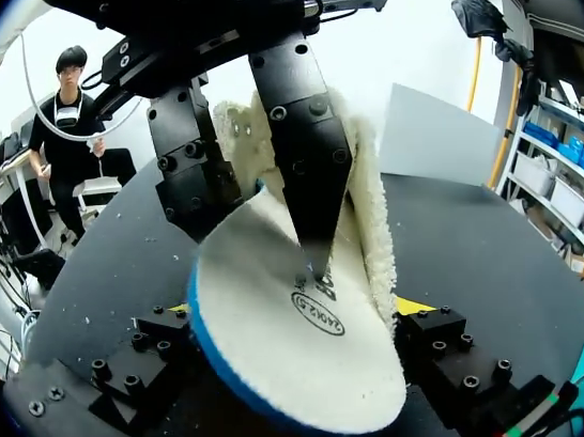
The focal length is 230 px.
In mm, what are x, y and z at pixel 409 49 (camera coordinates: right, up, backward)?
(821, 1217, -1113)

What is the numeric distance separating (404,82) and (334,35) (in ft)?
1.977

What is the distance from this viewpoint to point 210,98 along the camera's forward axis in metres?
1.229

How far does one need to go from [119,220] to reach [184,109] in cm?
17.5

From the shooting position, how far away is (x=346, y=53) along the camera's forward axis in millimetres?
1164

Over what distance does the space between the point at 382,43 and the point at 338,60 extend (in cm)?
36.6

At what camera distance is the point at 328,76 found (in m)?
1.248

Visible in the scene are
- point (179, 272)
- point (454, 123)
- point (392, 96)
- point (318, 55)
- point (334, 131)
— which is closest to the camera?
point (334, 131)

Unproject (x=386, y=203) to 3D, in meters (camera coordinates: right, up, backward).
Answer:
(0.108, 0.017, -0.242)

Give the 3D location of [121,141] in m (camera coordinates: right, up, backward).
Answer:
(-1.325, 0.587, -1.298)

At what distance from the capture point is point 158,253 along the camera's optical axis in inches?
5.84

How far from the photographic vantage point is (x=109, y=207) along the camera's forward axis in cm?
19.2

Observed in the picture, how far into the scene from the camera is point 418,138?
294 millimetres

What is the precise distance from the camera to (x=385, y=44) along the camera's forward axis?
1110 mm

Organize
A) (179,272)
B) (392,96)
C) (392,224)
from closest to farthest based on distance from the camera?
(179,272)
(392,224)
(392,96)

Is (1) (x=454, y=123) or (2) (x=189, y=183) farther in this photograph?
(1) (x=454, y=123)

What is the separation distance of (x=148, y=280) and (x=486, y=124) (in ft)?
1.754

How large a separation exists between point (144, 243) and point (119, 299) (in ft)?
0.189

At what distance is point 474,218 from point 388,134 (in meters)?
0.174

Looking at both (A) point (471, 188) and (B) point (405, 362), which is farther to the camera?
(A) point (471, 188)

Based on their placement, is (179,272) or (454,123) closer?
(179,272)

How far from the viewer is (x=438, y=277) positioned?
149 mm

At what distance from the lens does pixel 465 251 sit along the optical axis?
6.95 inches
